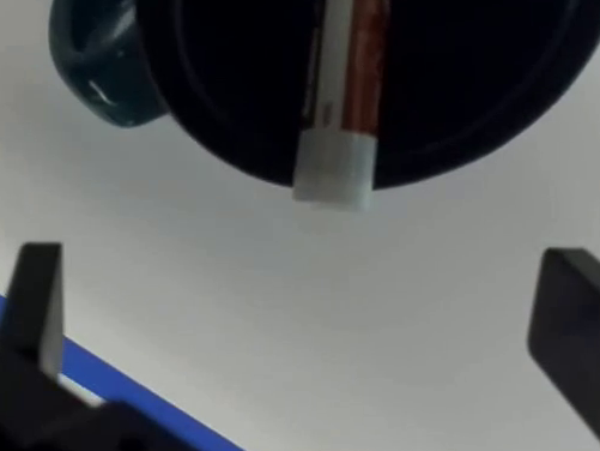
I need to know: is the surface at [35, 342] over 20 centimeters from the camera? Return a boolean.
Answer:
false
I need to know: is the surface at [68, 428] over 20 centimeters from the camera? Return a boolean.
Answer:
false
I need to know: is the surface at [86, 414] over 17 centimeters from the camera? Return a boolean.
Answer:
false
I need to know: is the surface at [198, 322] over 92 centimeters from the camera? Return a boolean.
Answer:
false
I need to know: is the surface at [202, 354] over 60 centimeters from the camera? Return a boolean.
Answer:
false
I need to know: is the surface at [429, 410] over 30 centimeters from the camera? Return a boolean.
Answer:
true
